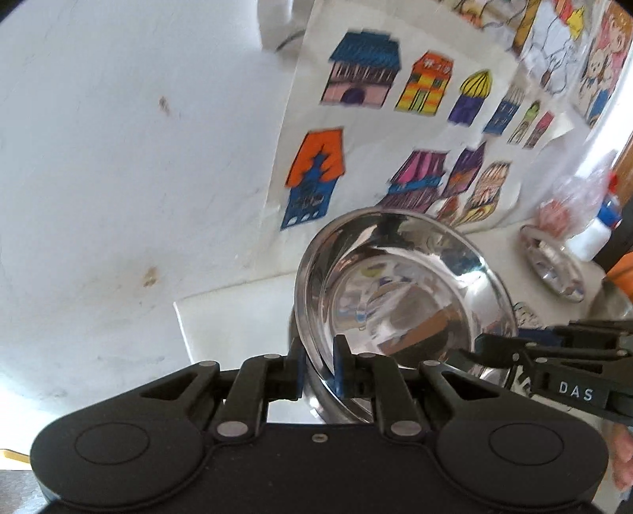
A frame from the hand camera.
depth of the white wall at (118, 157)
[A] 4.5 inches
[B] 6.5 inches
[C] 9.2 inches
Answer:
[A]
How far from the camera would you say the shiny steel bowl at (407, 292) is?
[A] 8.5 inches
[B] 5.1 inches
[C] 23.7 inches
[D] 14.2 inches
Answer:
[A]
Which is further into the scene, pixel (402, 278) or pixel (160, 207)?
[A] pixel (402, 278)
[B] pixel (160, 207)
Answer:
[A]
Would you say pixel (353, 53) lies more than 2 inches from where the camera is?
[A] Yes
[B] No
Answer:
[A]
